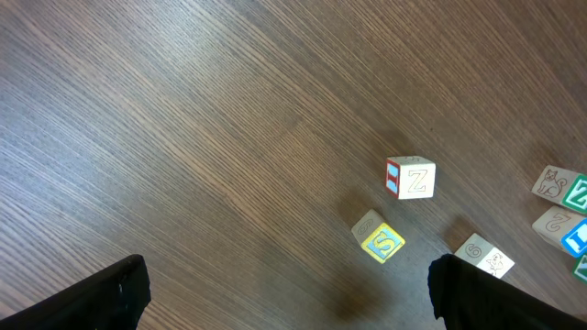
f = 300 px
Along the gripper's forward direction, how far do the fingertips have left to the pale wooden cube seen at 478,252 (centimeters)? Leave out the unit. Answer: 14.2
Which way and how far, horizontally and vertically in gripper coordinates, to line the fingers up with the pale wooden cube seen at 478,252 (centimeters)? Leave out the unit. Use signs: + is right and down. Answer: [+17.2, +12.2]
